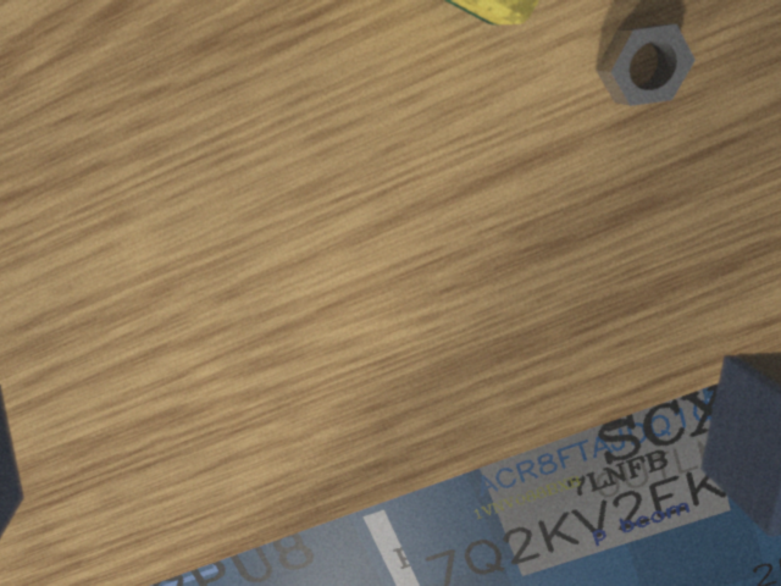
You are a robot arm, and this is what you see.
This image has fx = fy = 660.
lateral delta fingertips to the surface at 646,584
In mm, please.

126 mm to the right

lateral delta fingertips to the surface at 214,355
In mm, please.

35 mm to the left

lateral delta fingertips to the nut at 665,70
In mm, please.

93 mm to the right

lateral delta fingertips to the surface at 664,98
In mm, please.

91 mm to the right

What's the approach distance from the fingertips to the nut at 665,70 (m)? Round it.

0.11 m

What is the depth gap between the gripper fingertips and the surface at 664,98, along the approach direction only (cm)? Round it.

10 cm

